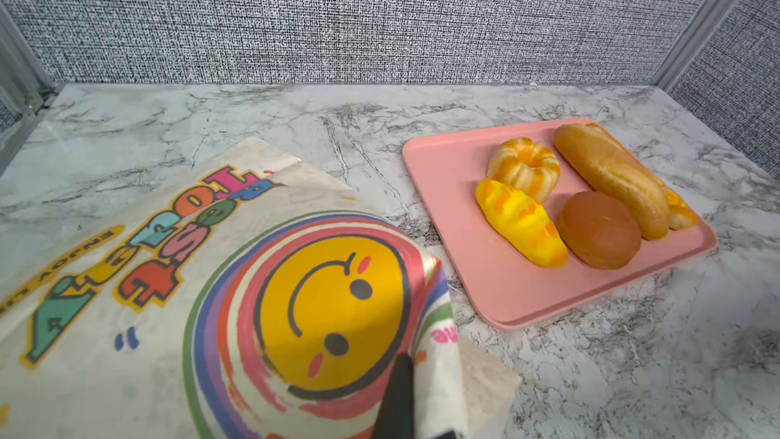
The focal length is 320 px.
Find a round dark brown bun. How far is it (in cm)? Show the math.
Position in the image: (598, 227)
Edge pixels: (576, 256), (622, 202)
Span in the image = sqrt((622 - 576)**2 + (256 - 202)**2) = 71 px
Real span ~ 8.7 cm
Depth = focal length * real span / span in the image = 320 * 8.7 / 71 = 39.2 cm
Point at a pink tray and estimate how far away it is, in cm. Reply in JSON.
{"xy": [517, 293], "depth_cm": 34.6}
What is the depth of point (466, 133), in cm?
49.6
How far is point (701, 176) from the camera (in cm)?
55.0
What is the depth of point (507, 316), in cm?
32.8
